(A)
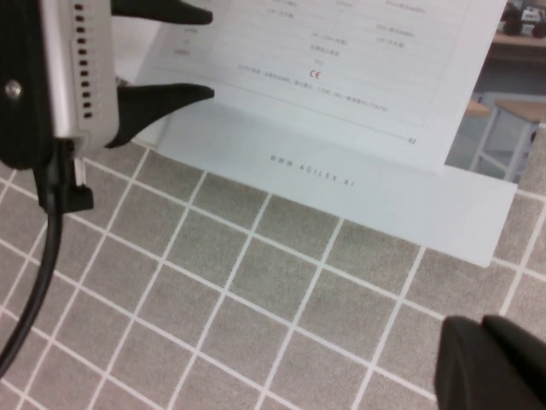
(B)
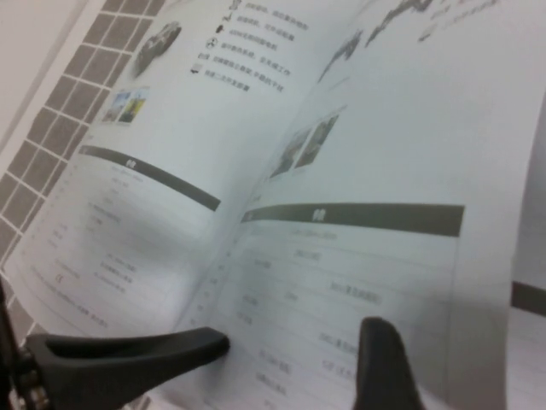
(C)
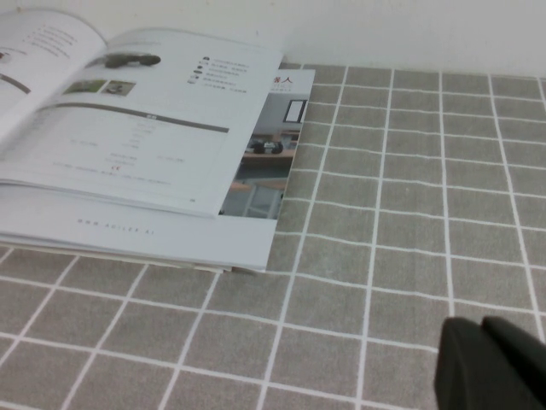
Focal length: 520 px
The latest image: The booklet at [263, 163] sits 417 millimetres from the camera.
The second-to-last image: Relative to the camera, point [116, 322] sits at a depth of 306 millimetres.
